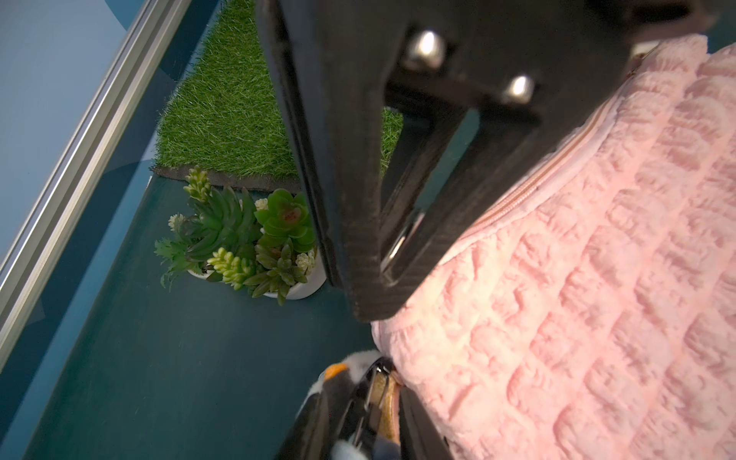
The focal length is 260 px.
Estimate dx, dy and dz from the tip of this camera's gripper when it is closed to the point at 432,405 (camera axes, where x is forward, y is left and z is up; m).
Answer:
(0.015, -0.029, -0.013)

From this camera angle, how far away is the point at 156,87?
345 mm

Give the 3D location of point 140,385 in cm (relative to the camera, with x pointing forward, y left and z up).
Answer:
(26.8, 23.4, -13.5)

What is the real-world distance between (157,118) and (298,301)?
0.320m

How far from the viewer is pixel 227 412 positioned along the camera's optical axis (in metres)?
0.234

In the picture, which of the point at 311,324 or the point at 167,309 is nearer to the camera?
the point at 311,324

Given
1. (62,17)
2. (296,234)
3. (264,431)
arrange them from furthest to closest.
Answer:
(62,17) > (264,431) > (296,234)

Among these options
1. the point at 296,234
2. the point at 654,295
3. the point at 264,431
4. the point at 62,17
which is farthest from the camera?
the point at 62,17

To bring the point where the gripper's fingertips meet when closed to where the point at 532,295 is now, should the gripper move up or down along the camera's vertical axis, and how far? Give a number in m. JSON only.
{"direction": "up", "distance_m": 0.030}

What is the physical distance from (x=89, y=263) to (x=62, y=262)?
0.024m

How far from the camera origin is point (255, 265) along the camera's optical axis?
19.4cm

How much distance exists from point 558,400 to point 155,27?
19.58 inches

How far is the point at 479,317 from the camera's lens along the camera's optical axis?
118 millimetres

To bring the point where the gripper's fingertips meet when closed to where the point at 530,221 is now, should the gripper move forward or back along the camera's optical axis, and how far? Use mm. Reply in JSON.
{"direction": "forward", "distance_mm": 30}

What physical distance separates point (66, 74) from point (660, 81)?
50.5 cm

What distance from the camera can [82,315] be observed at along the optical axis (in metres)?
0.317

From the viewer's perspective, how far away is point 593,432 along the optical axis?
10.5cm

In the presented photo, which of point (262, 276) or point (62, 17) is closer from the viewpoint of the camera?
point (262, 276)

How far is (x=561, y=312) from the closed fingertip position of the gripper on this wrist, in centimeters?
9.1

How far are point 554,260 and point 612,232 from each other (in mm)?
30

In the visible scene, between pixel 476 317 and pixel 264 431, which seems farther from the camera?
pixel 264 431

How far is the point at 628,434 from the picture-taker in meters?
0.105

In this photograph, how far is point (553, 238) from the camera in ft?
0.400

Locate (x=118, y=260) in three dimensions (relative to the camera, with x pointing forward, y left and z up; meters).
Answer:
(0.330, 0.316, -0.015)

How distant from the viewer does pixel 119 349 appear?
289 mm

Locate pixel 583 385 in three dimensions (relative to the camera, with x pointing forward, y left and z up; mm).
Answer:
(107, -92, -54)

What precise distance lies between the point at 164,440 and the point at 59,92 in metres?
0.356
